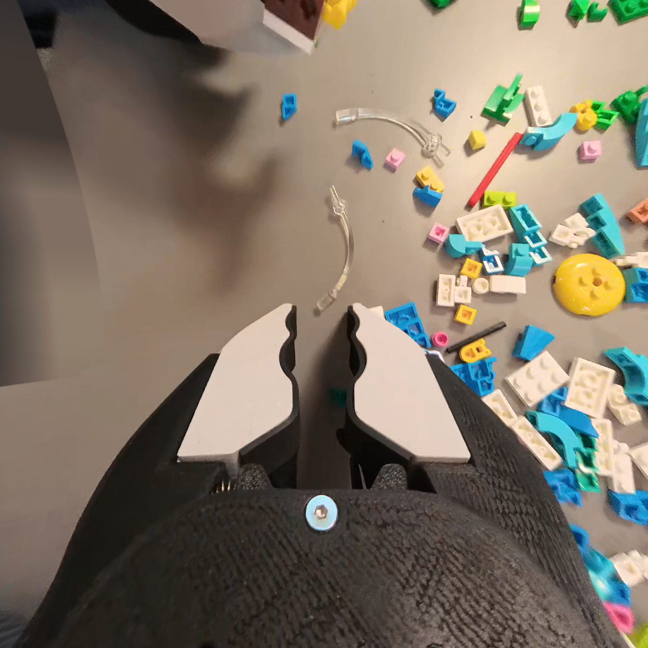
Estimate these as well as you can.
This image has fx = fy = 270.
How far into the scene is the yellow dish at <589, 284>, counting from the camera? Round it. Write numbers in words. Five inches.
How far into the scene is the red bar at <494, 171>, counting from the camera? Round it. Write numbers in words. Six inches.
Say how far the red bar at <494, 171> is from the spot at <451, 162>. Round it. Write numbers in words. One inch.
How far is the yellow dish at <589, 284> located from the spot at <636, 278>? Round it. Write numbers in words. One inch.
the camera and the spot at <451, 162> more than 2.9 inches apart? Yes.
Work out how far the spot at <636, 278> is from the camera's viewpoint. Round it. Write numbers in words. Five inches.
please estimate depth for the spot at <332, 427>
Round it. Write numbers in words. Six inches.
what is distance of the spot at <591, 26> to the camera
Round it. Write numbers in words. Six inches.
